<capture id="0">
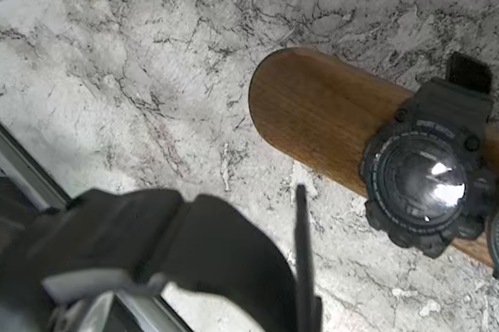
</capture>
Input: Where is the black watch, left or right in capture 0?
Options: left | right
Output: right
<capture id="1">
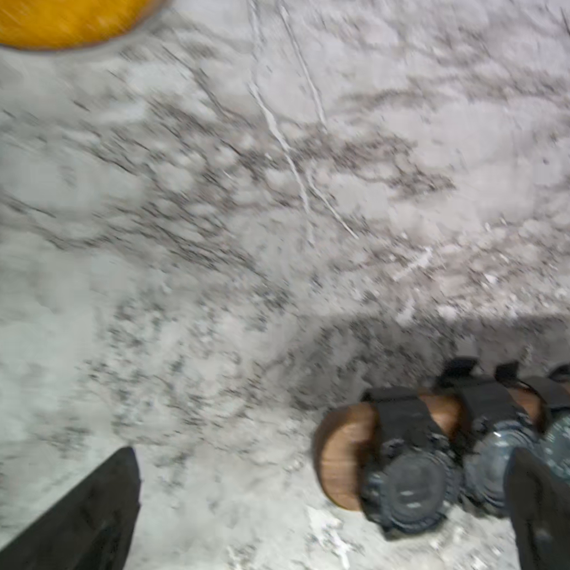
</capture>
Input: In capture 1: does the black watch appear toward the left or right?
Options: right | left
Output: right
